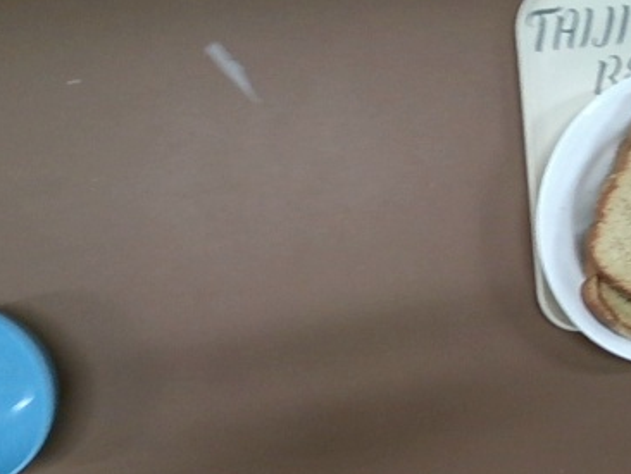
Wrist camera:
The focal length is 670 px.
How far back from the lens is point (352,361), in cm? 51.5 centimeters
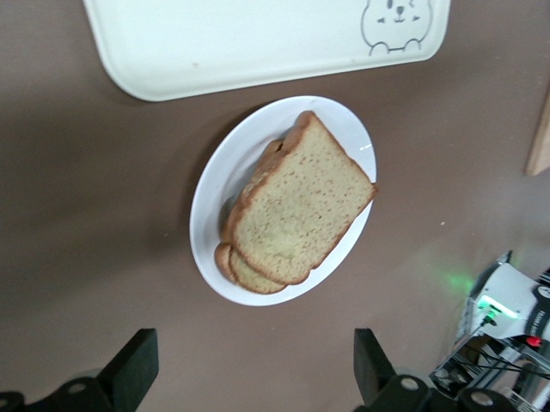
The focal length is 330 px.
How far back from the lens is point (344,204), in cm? 32.8 centimeters
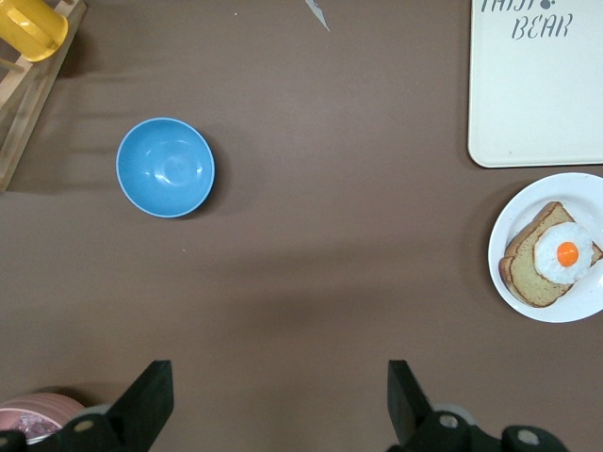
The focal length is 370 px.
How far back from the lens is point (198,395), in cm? 59.6 centimeters
